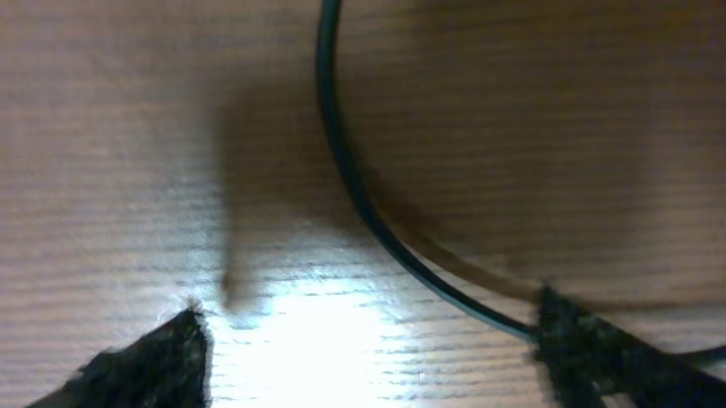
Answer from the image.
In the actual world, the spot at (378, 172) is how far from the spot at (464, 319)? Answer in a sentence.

Measured point to point, the spot at (378, 172) and the spot at (464, 319) are 55 millimetres apart.

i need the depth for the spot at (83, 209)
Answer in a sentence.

From the viewpoint of this photo, the spot at (83, 209) is 105 millimetres away.

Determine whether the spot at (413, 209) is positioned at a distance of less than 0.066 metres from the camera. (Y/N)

N

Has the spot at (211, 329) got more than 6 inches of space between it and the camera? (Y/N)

N

